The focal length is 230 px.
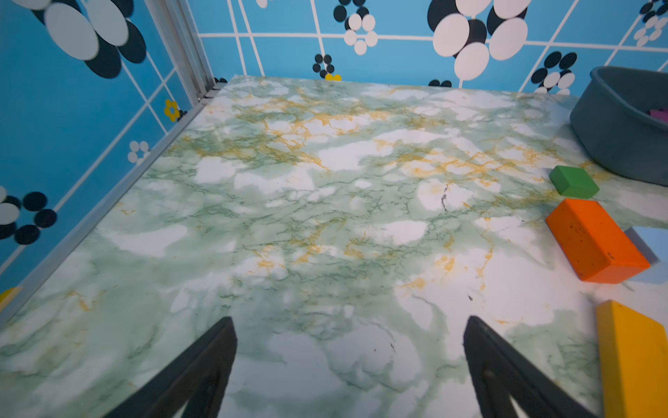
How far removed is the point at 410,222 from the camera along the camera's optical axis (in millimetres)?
223

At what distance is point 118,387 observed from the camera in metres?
0.140

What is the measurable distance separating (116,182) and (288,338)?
0.931 feet

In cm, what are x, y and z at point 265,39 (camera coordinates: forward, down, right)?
(39.0, -24.4, -13.3)

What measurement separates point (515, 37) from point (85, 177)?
1.972 ft

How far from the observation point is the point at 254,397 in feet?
0.458

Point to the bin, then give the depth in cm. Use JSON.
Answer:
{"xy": [614, 126], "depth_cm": 25.8}

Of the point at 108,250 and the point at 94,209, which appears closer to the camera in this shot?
the point at 108,250

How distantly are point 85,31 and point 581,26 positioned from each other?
651 millimetres

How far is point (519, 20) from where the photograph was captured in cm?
35.7

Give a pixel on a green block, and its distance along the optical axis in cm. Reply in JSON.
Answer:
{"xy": [572, 180], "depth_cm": 24.4}

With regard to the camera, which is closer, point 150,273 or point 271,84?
point 150,273

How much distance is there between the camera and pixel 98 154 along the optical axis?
25.9cm

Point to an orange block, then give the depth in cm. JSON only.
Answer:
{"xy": [593, 239], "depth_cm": 18.2}

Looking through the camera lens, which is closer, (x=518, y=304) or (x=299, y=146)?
(x=518, y=304)

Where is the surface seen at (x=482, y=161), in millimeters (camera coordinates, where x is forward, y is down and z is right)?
(285, -39, 166)

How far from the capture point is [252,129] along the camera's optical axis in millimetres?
317

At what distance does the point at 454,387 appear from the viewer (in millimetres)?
143

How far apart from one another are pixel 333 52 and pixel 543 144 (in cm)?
34.0

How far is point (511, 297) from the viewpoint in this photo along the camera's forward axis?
0.589 ft
